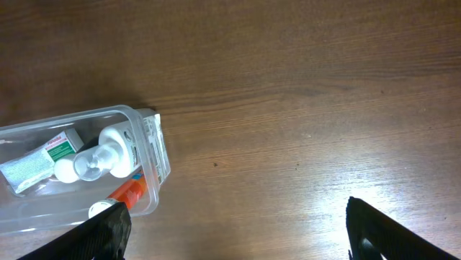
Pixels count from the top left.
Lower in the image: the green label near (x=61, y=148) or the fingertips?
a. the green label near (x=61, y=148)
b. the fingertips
b
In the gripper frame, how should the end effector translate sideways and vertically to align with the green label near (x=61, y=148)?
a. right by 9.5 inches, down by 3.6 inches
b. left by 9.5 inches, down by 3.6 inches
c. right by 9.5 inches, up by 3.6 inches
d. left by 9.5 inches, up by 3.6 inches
b
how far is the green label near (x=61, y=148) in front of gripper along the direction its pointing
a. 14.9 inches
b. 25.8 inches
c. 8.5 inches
c
